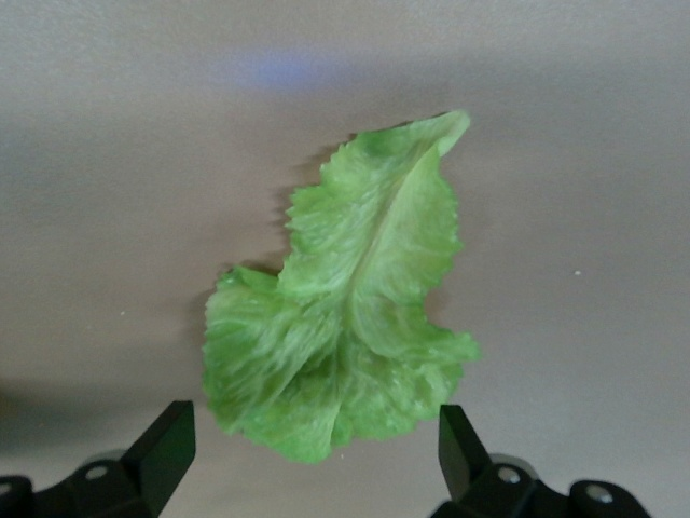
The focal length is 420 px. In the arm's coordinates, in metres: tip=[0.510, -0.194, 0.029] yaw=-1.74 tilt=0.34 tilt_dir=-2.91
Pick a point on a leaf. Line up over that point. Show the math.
Leaf: at (325, 353)
Going straight down, the gripper lands at: (315, 373)
Offset right in the image ≈ 0.005 m
Offset up in the image ≈ 0.010 m
Image right, in the arm's axes = (cos(yaw), sin(yaw)) = (cos(-1.74), sin(-1.74)) = (-0.168, -0.986)
Image up, in the arm's axes = (-sin(yaw), cos(yaw)) = (0.986, -0.168)
Move = offset right × image right + offset up × image up = 0.005 × (-0.168, -0.986) + 0.010 × (0.986, -0.168) = (0.009, -0.007) m
Goal = tip + move = (0.510, -0.194) + (0.009, -0.007) = (0.519, -0.201) m
Distance to move = √(0.009² + (-0.007)²) = 0.011 m
Lined up before moving (within 0.02 m)? 0.011 < 0.02, so yes
